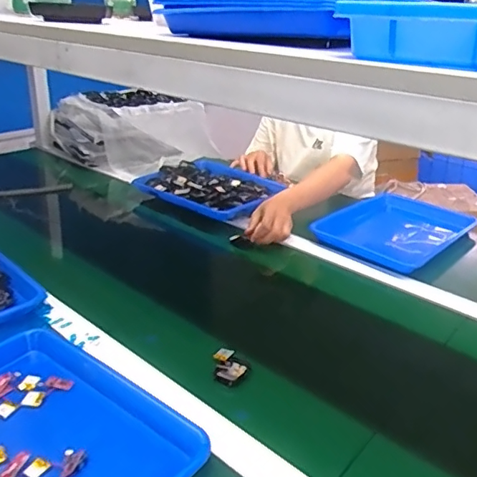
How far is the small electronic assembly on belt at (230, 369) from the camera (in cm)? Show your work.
Edges: (213, 354), (240, 381)
True size ≈ 5.0 cm
Apparent size = √((240 − 213)² + (381 − 354)²) = 38 px
Focal length ≈ 500 px
Distance from the camera = focal length × true size ÷ apparent size = 500 × 5.0 ÷ 38 = 65.8 cm
